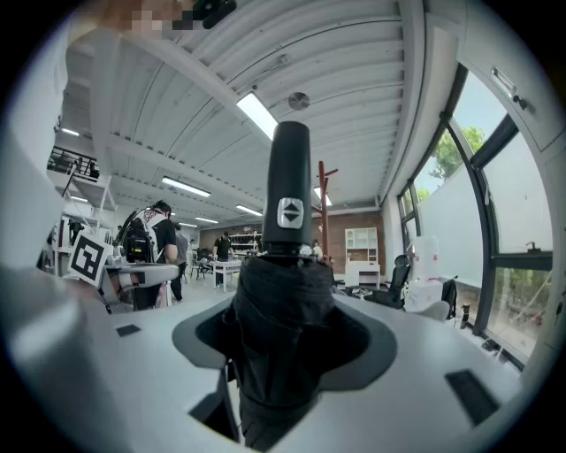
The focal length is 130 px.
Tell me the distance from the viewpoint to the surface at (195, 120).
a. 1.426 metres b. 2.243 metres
a. 1.426 metres

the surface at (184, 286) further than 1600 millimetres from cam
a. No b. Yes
b. Yes

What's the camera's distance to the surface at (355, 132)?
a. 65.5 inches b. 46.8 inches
a. 65.5 inches

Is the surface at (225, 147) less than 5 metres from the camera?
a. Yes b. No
a. Yes

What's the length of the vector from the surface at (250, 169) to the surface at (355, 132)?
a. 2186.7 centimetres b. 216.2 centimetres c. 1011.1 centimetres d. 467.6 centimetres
b. 216.2 centimetres

